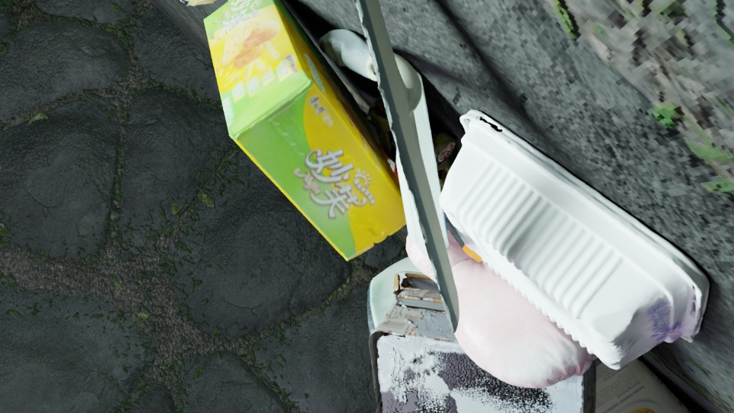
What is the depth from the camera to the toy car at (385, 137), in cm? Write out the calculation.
Edge pixels: (368, 108), (455, 156)
Actual size across the view ≈ 8.4 cm
Apparent size = sqrt((455 - 368)^2 + (156 - 108)^2) = 99 px
Focal length ≈ 700 px
Depth = focal length * actual size / apparent size = 700 * 8.4 / 99 = 59.4 cm
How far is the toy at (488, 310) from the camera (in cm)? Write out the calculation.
Edge pixels: (406, 238), (567, 379)
Actual size across the view ≈ 15.8 cm
Apparent size = sqrt((567 - 406)^2 + (379 - 238)^2) = 214 px
Depth = focal length * actual size / apparent size = 700 * 15.8 / 214 = 51.7 cm
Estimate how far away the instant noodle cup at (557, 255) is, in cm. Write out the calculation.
Edge pixels: (450, 168), (692, 340)
Actual size across the view ≈ 18.5 cm
Apparent size = sqrt((692 - 450)^2 + (340 - 168)^2) = 297 px
Depth = focal length * actual size / apparent size = 700 * 18.5 / 297 = 43.6 cm
